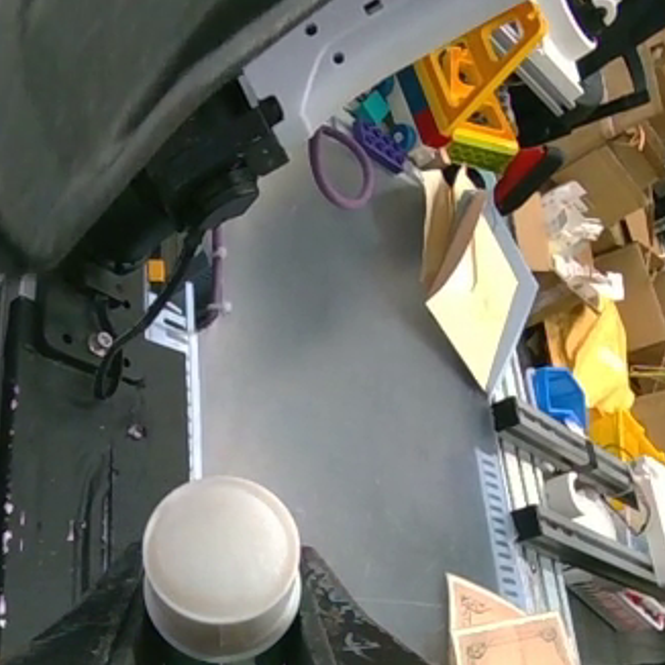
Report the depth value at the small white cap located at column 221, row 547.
Roughly 10.9cm.
